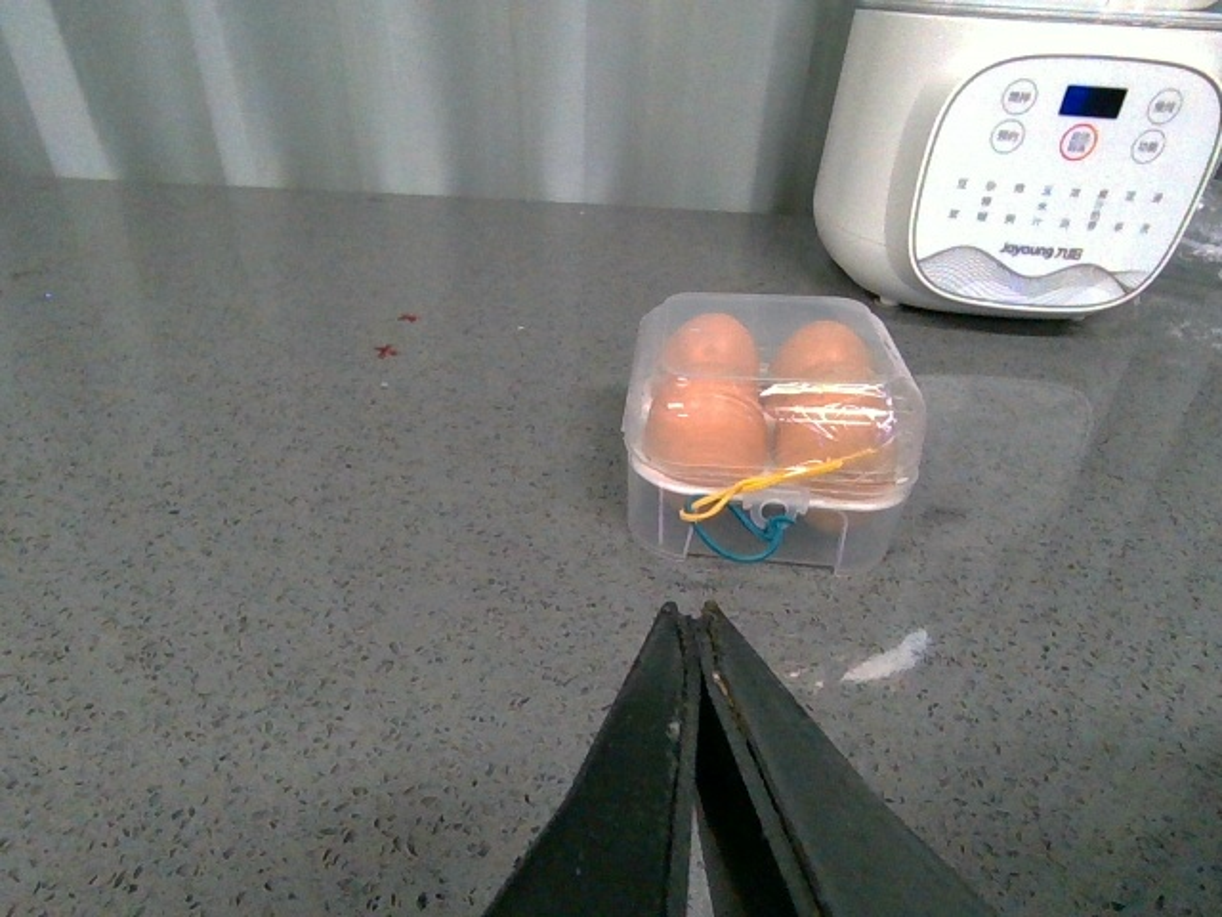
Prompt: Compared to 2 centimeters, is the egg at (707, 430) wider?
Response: yes

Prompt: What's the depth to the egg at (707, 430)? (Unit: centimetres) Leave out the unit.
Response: 24.6

